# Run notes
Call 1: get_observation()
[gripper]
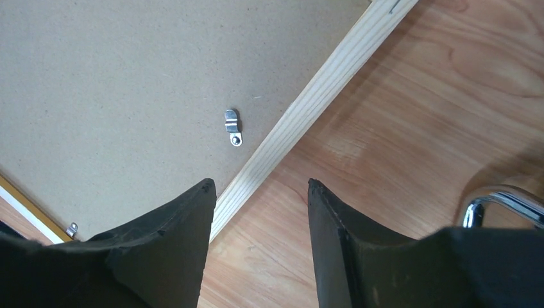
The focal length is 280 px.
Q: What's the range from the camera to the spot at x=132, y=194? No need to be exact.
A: 232 mm
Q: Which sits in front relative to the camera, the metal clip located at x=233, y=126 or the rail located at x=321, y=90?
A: the rail
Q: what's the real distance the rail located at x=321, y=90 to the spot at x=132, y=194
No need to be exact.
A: 182 mm
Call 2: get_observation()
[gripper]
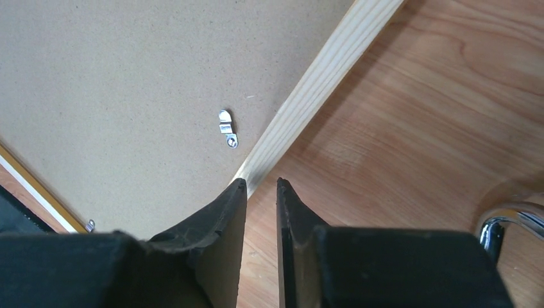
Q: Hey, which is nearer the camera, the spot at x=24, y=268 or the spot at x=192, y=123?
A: the spot at x=24, y=268
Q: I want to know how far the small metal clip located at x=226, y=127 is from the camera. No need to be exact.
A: 165 mm
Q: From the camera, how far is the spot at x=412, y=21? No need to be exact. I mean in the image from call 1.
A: 126 mm
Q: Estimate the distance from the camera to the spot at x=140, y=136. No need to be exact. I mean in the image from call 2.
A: 203 mm
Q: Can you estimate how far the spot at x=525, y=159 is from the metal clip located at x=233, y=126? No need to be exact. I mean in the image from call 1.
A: 152 mm
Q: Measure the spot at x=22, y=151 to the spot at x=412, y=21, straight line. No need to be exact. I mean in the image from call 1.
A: 340 mm
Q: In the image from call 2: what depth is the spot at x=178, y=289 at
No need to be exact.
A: 61 mm
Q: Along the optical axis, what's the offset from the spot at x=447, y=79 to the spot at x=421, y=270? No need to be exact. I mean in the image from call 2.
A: -82 mm
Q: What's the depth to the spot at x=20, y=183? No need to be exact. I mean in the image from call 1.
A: 286 mm
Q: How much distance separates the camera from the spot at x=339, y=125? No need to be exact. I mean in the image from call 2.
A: 140 mm
